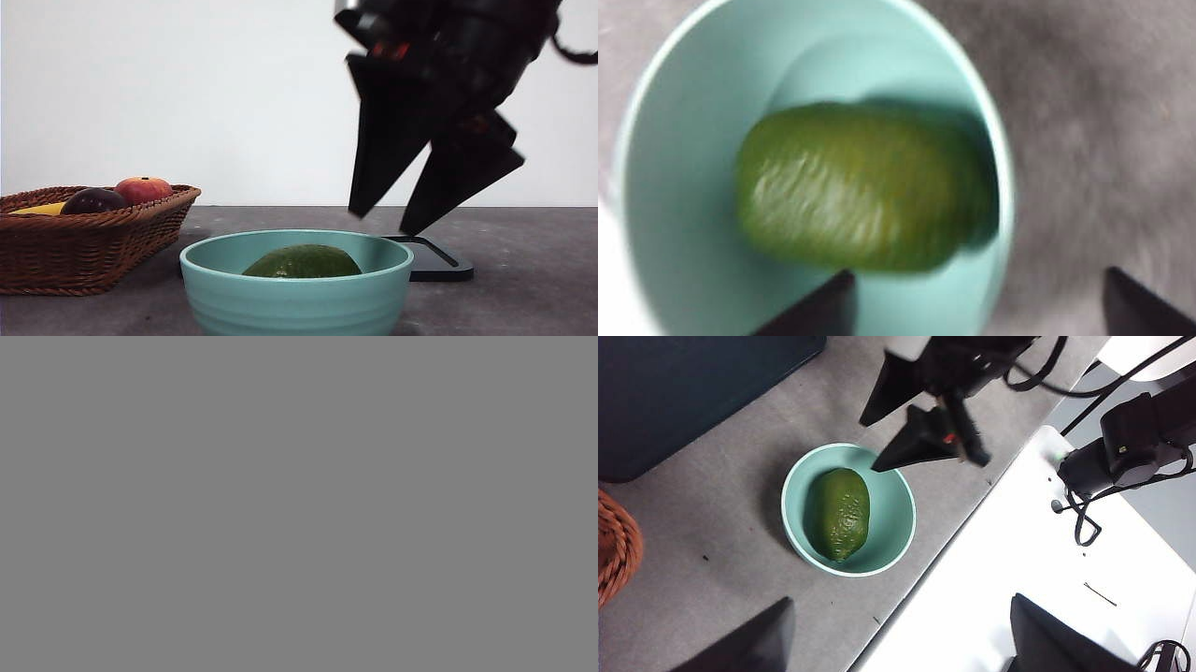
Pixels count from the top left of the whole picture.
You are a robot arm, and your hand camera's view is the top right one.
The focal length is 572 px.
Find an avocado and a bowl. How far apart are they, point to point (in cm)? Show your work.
Avocado: pixel (858, 189), depth ~ 15.2 cm
Bowl: pixel (713, 49), depth ~ 16.9 cm
Gap across the image ~ 6.1 cm
Depth gap = 16.9 - 15.2 = 1.7 cm
Straight-line distance = sqrt(gap across the image**2 + depth gap**2) = sqrt(6.1**2 + 1.7**2) = 6.3 cm
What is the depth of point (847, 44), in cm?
18.2
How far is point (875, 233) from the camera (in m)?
0.15
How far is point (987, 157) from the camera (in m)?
0.18
